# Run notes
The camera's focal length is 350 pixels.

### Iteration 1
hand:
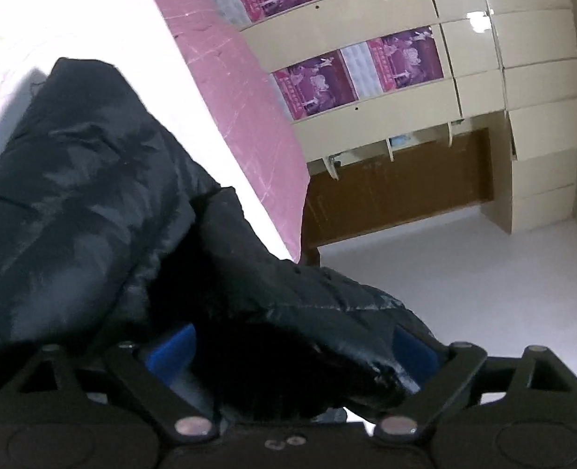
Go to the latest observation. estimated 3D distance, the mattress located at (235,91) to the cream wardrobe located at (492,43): 1.73 m
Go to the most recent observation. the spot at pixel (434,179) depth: 2.89 m

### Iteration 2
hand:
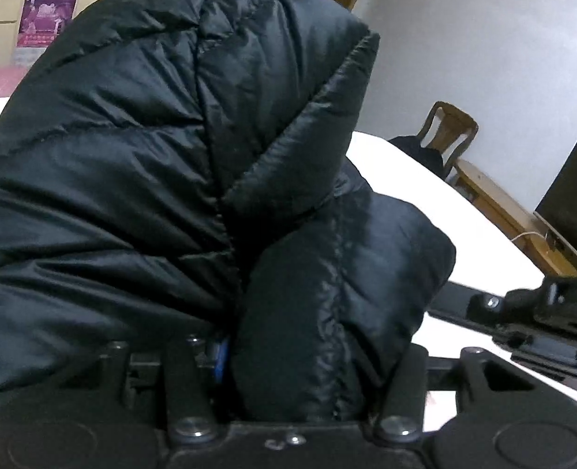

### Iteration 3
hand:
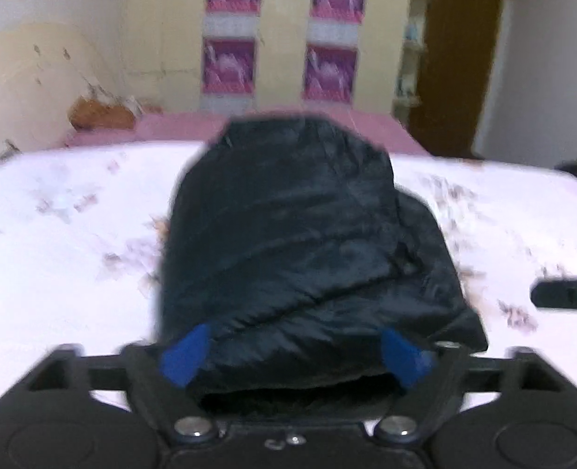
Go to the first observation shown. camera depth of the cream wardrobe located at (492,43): 1.73 m
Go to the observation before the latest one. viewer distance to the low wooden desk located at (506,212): 1.54 m
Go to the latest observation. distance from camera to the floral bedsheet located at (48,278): 0.33 m
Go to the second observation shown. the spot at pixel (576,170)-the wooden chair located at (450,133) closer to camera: the spot at pixel (576,170)
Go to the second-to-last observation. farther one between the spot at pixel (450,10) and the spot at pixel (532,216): the spot at pixel (450,10)
